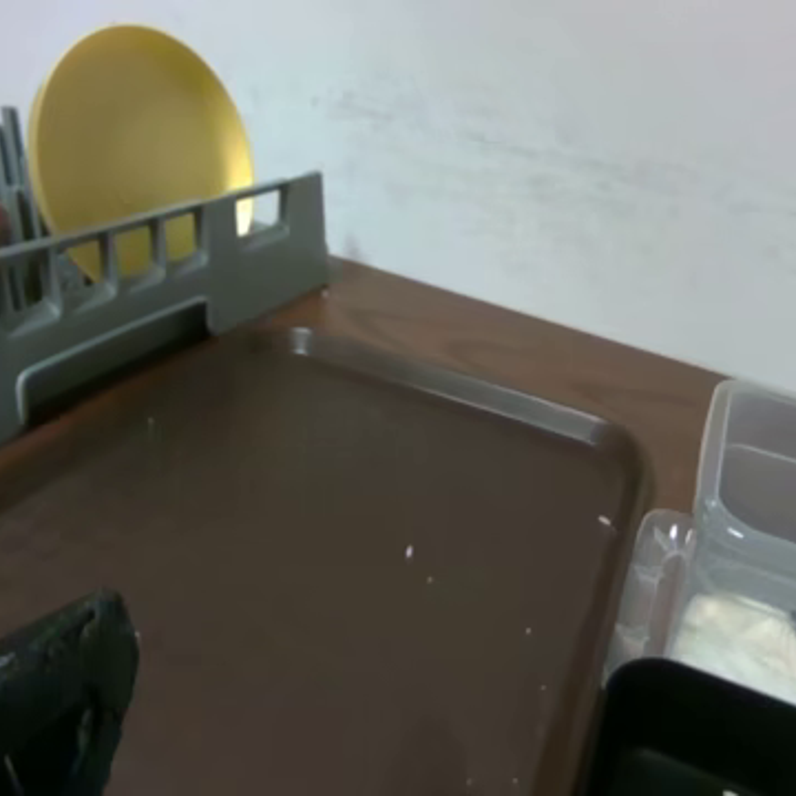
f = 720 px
Q1. Tell me the gap between the fingertips and the brown tray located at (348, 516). Tell me briefly.
A1. approx 29.1 cm

